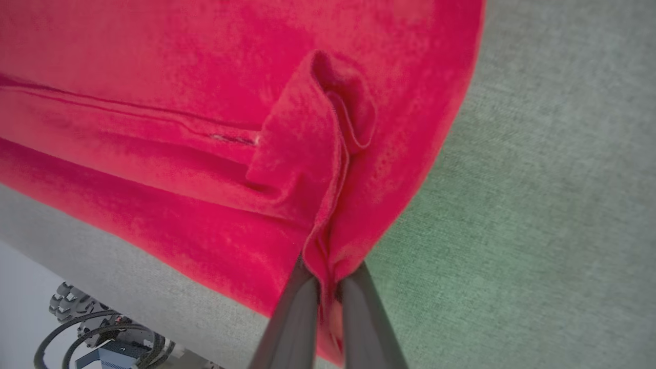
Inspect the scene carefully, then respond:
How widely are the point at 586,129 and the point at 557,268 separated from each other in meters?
0.054

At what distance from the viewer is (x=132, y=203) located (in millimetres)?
121

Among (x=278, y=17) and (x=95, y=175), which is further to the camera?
(x=95, y=175)

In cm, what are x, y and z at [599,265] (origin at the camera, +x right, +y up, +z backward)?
(10.7, -3.2, -9.3)

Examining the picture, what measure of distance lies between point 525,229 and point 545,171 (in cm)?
2.3

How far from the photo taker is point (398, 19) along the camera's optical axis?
83 millimetres

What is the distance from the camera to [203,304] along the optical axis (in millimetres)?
147

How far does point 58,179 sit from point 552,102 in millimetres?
229

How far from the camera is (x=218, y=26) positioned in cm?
9.6

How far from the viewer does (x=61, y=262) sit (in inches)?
6.89

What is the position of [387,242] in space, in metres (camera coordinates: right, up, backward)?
(0.027, -0.025, -0.110)

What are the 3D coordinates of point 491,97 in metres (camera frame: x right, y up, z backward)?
(0.059, 0.031, -0.089)

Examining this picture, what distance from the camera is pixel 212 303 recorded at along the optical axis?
0.144 meters

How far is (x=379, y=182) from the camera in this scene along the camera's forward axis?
0.091 meters

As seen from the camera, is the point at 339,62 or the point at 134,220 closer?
the point at 339,62

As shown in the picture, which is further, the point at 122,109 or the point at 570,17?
the point at 122,109

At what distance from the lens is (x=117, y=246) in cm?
15.2

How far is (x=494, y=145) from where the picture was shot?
9.2 centimetres

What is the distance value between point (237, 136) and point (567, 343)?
16.5 centimetres

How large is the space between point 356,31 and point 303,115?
34mm

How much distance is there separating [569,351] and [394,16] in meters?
0.155
